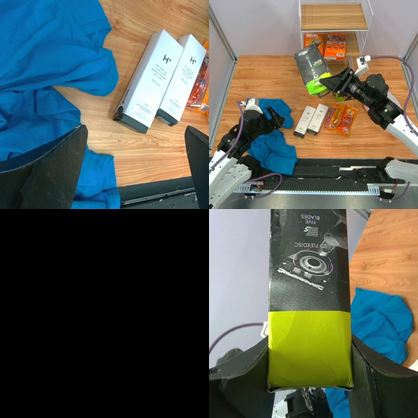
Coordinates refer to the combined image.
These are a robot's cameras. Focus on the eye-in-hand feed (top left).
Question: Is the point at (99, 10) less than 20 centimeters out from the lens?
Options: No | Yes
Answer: No

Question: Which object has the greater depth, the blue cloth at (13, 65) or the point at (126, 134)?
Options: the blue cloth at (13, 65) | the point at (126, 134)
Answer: the point at (126, 134)

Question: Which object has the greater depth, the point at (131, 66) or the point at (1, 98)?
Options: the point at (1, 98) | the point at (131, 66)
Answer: the point at (131, 66)

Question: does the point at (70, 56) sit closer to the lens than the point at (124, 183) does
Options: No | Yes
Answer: Yes

